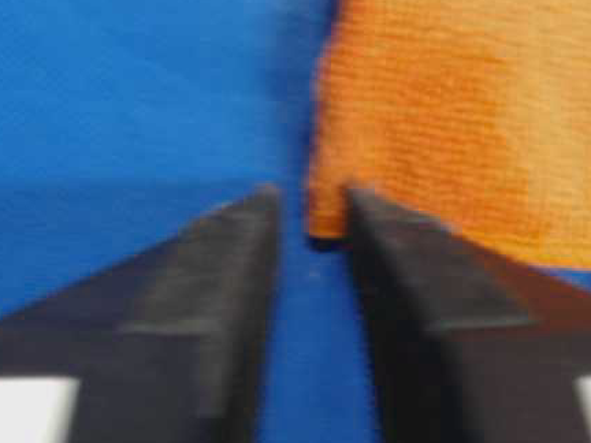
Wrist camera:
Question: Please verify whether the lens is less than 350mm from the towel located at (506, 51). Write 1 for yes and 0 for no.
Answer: 1

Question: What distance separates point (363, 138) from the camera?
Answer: 172mm

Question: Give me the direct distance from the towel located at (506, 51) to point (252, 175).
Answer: 56mm

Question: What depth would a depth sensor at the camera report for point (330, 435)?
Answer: 162mm

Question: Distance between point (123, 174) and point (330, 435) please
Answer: 61mm

